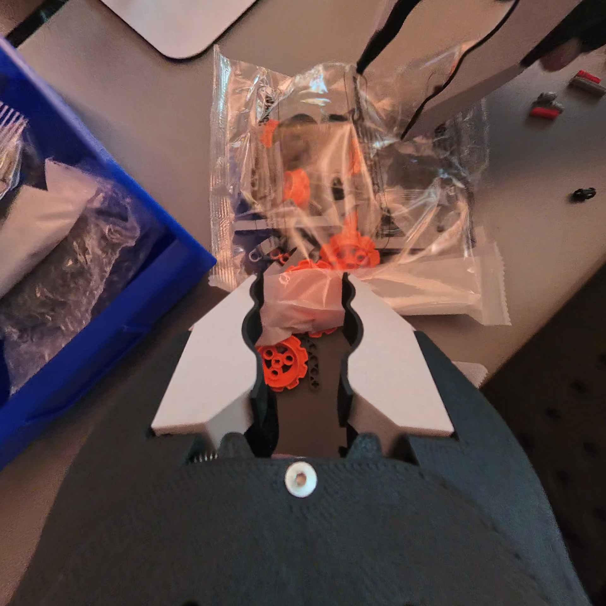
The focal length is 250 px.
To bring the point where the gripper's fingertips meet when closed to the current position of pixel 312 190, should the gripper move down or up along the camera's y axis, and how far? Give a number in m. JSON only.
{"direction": "up", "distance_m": 0.056}

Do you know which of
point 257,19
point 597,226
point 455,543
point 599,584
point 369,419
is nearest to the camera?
point 455,543

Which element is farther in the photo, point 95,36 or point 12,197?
point 95,36

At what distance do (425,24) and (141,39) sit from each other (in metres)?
0.249

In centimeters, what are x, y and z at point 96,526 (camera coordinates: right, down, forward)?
(-3.8, 4.1, 4.6)

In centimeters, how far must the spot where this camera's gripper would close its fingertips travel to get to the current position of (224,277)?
5.6

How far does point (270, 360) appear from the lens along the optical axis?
0.557 feet

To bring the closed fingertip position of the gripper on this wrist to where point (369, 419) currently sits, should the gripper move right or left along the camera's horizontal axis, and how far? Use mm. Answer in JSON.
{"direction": "right", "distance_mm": 17}

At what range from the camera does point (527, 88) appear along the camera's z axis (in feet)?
0.623

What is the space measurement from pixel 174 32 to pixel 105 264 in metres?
0.231

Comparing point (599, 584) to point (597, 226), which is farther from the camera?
point (597, 226)

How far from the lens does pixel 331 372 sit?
177mm

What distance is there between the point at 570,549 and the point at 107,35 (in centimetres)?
50.7

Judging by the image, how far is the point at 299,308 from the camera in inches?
5.75

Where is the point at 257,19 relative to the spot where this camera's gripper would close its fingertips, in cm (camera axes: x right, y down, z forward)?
(-4.0, -23.3, 7.1)

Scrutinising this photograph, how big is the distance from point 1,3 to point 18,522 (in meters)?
0.472

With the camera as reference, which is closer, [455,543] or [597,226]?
[455,543]

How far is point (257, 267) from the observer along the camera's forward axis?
164mm

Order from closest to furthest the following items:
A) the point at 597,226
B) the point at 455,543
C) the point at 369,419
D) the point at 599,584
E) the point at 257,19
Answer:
the point at 455,543 → the point at 369,419 → the point at 599,584 → the point at 597,226 → the point at 257,19

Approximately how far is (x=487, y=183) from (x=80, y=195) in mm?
264

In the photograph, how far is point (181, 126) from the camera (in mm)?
216

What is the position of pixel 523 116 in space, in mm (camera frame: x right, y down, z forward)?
(162, -137, 188)

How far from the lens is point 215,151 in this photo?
0.186 m

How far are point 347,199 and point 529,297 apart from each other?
14.0cm

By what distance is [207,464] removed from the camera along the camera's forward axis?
0.051 meters

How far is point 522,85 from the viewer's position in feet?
0.626

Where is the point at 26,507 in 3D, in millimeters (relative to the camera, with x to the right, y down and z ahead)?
(-199, 147, 183)
